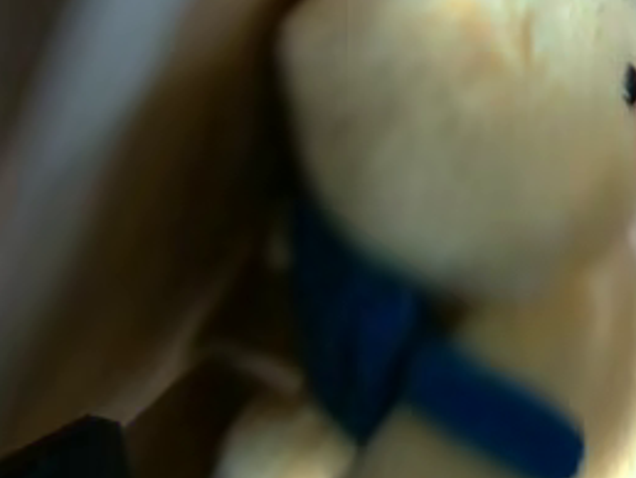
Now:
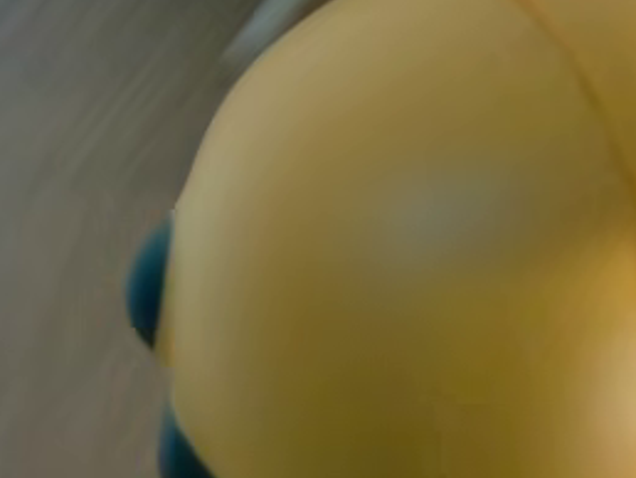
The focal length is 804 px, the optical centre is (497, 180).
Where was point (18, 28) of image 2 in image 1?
out of view
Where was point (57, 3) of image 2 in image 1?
out of view
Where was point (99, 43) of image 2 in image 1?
out of view
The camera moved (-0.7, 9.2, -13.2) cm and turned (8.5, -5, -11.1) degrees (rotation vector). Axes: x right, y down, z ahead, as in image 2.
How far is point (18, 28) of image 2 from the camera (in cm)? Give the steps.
Match in image 1: out of view, so can't triangulate
Depth by eye ~ 35.1 cm
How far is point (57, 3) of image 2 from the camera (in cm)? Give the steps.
Match in image 1: out of view, so can't triangulate
Depth by eye ~ 34.7 cm
